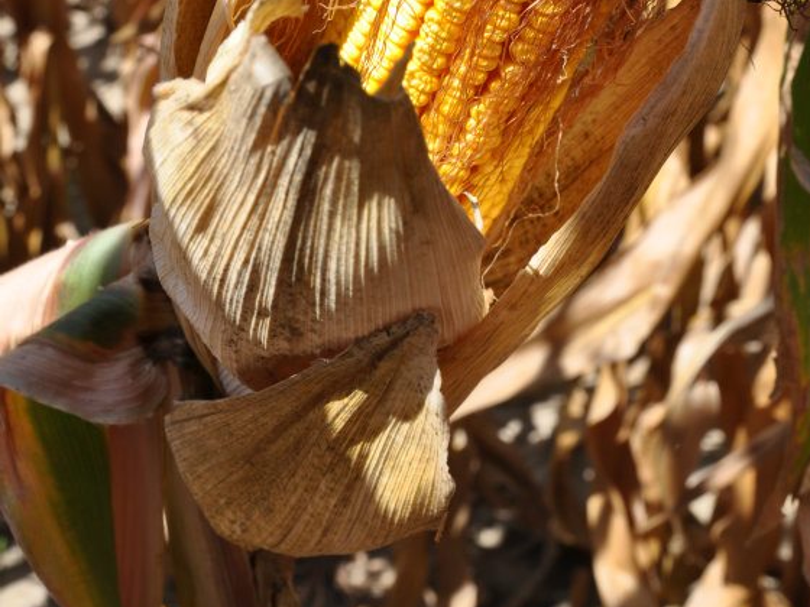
Operator: What depth would a depth sensor at the camera report for the corn husk @ [300, 210]?
Robot: 13.5 inches.
Operator: Please check if the corn husk @ [300, 210]'s width goes beyond 6 inches. Return a boolean.
Robot: False
